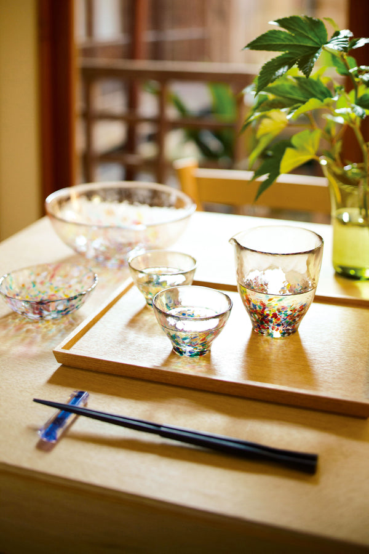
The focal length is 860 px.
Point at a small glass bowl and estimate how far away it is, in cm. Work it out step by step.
Position in the image: (192, 317)
Opposite edges: (154, 312), (226, 322)
Size in the image = sqrt((226 - 154)**2 + (322 - 312)**2) = 73 px
Real size ~ 6.5 cm
Depth = focal length * real size / size in the image = 860 * 6.5 / 73 = 76.6 cm
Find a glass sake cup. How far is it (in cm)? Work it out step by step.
Position in the image: (277, 276)
Opposite edges: (274, 337), (279, 225)
Size in the image = sqrt((279 - 274)**2 + (337 - 225)**2) = 112 px
Real size ~ 10.5 cm
Depth = focal length * real size / size in the image = 860 * 10.5 / 112 = 80.6 cm
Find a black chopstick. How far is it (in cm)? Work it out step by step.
Position in the image: (200, 437)
Opposite edges: (33, 401), (316, 465)
Size in the image = sqrt((316 - 33)**2 + (465 - 401)**2) = 290 px
Real size ~ 22.4 cm
Depth = focal length * real size / size in the image = 860 * 22.4 / 290 = 66.4 cm
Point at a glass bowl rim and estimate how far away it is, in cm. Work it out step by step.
Position in the image: (119, 186)
Opposite edges: (45, 202), (195, 203)
Size in the image = sqrt((195 - 45)**2 + (203 - 202)**2) = 150 px
Real size ~ 19.2 cm
Depth = focal length * real size / size in the image = 860 * 19.2 / 150 = 110.1 cm
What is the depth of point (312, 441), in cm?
67.9
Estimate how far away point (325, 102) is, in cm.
82.8
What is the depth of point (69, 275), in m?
0.89
